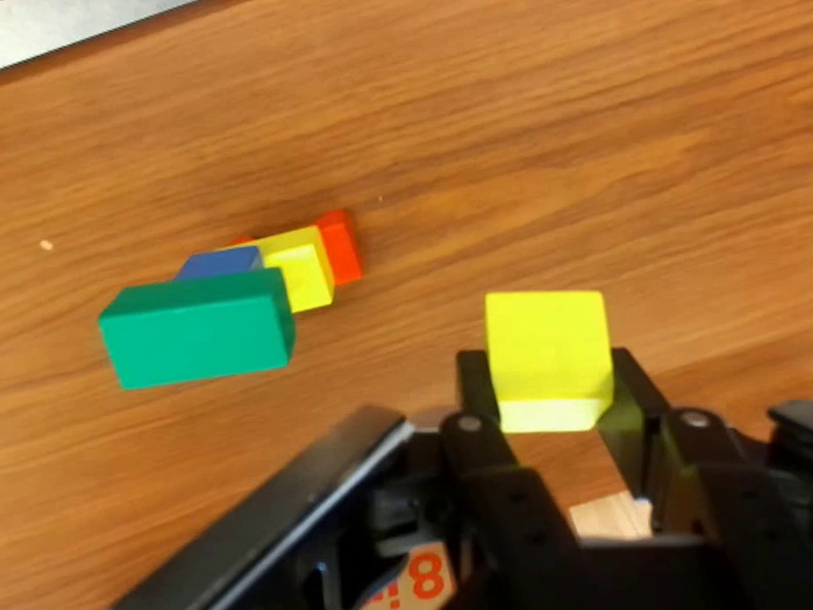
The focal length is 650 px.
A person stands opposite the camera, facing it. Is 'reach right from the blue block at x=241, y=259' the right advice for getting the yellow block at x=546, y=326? no
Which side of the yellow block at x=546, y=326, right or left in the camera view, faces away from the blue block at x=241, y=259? right
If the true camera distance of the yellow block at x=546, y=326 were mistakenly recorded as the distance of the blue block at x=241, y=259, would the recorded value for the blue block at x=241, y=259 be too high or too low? too low
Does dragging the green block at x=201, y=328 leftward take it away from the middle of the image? yes
